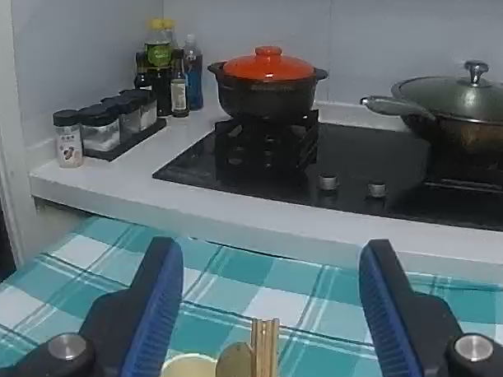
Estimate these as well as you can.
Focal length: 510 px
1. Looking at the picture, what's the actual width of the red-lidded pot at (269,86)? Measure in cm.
20.5
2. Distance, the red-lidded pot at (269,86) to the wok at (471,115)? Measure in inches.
15.1
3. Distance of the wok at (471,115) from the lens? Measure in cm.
80.8
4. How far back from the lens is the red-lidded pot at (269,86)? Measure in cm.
97.4
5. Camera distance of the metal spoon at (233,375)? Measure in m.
0.393
